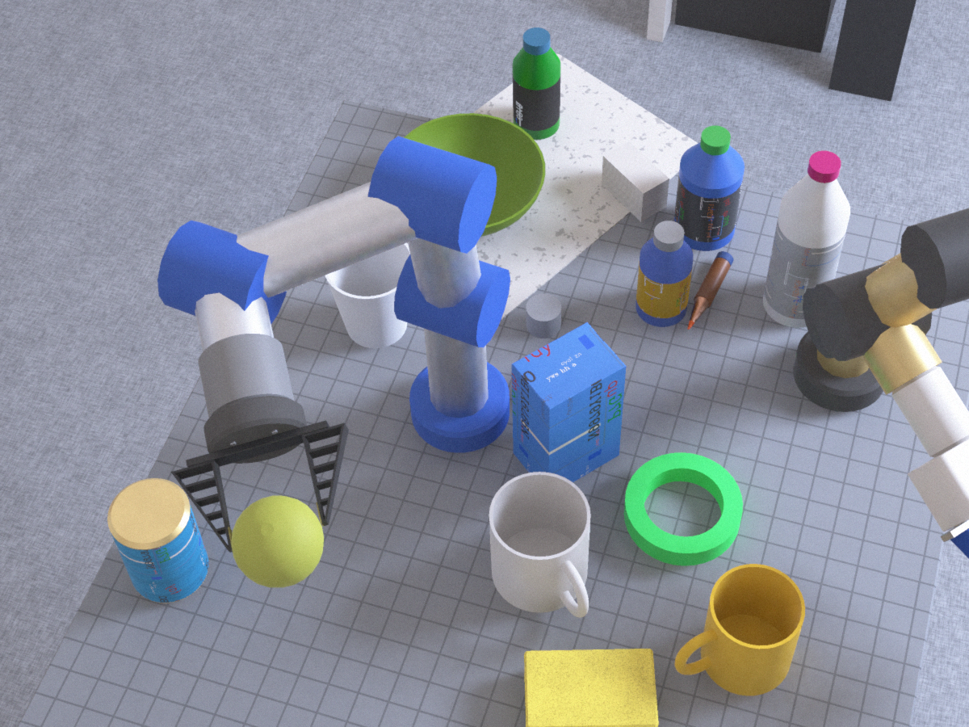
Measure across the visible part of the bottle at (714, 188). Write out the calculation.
True span ≈ 6.6 cm
Edges: (677, 184), (740, 191)
Apparent span = sqrt((740 - 677)^2 + (191 - 184)^2) = 63 px
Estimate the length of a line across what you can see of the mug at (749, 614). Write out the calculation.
True span ≈ 11.8 cm
Edges: (723, 687), (768, 566)
Apparent span = sqrt((768 - 723)^2 + (687 - 566)^2) = 129 px
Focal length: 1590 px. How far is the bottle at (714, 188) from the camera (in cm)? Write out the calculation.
Distance from the camera = focal length * true span / apparent span = 1590 * 6.6 / 63 = 166.6 cm
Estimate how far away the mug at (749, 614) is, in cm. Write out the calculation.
Distance from the camera = focal length * true span / apparent span = 1590 * 11.8 / 129 = 145.4 cm
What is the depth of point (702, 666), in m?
1.41
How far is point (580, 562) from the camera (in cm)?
143.8
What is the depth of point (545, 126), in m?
1.81
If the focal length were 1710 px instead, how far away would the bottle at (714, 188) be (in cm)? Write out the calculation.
Distance from the camera = focal length * true span / apparent span = 1710 * 6.6 / 63 = 179.1 cm
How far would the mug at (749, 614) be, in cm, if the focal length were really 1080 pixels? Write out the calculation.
Distance from the camera = focal length * true span / apparent span = 1080 * 11.8 / 129 = 98.8 cm
